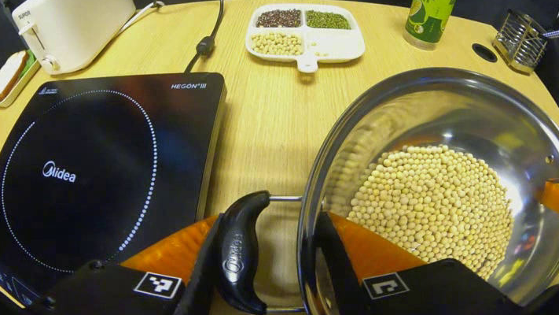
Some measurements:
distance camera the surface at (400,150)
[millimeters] 207 mm, roughly.
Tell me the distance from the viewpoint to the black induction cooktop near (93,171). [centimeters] 15.5 cm.
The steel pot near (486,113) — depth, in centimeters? The steel pot near (486,113) sits about 16.9 cm away.
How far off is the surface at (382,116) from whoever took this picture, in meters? 0.169 m, roughly.
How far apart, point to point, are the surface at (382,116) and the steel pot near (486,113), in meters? Around 0.114 m.
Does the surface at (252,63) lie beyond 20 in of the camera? No
